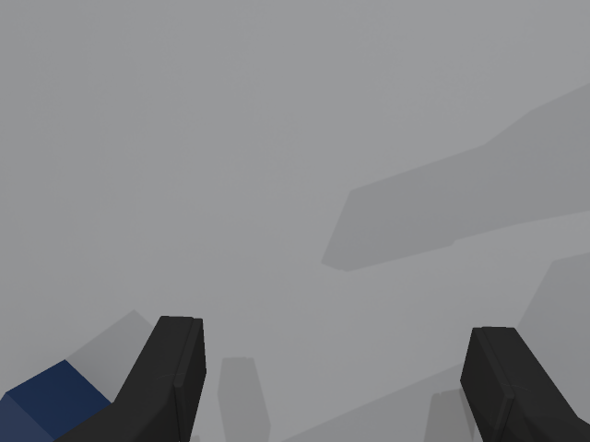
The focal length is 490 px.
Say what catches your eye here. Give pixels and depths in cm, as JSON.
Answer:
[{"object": "block", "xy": [48, 405], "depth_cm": 14.3}]

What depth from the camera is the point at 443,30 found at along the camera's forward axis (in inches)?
4.72

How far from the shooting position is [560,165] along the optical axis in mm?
117

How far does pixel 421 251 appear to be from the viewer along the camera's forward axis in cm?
12.8

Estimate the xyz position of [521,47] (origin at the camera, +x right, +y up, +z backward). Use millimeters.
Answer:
(54, 41, -116)

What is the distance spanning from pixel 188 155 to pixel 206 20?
0.122 feet

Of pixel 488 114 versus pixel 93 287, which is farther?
pixel 93 287

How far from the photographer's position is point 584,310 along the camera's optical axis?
0.120 metres

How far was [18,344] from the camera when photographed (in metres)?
0.165

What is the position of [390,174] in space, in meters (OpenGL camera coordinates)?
(0.025, 0.012, -0.127)

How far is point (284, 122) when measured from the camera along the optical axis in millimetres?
133

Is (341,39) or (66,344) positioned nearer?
(341,39)

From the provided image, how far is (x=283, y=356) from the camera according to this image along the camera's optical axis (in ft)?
0.463

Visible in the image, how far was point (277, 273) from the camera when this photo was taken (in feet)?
0.454

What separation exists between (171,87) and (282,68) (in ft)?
0.109
